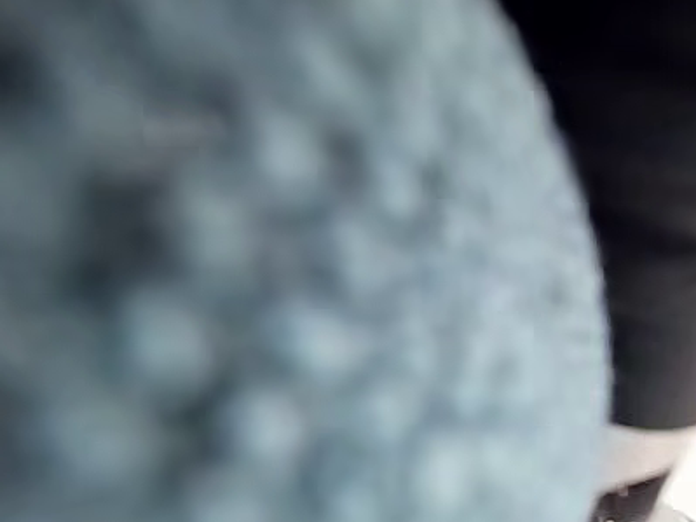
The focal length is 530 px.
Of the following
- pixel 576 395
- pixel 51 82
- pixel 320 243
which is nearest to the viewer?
pixel 51 82

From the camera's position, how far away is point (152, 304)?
2.01 inches

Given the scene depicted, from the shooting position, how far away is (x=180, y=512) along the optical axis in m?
0.048

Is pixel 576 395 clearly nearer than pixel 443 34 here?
No

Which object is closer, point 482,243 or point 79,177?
point 79,177

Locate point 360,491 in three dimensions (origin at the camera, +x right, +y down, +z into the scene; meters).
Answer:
(0.001, 0.025, 0.056)

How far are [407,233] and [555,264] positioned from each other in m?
0.031

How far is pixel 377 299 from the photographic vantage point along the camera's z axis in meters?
0.061

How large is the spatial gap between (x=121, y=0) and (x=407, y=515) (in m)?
0.054

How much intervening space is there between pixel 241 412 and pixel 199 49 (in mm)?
31

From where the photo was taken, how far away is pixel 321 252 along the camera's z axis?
0.058 metres

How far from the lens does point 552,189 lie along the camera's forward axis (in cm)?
8.5

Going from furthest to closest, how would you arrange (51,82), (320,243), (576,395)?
(576,395)
(320,243)
(51,82)

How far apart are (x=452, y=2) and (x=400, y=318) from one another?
0.109ft

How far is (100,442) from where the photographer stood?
0.047m

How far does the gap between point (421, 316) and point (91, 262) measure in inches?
1.36

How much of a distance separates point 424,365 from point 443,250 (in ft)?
0.050

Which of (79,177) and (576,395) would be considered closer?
(79,177)

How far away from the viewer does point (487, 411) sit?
6.7 cm

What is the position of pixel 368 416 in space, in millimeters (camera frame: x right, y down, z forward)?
(2, 17, 58)

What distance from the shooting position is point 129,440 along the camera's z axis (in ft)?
0.158

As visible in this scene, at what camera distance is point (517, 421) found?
0.229ft

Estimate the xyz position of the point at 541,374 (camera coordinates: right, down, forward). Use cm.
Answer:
(2.9, 1.7, 7.5)
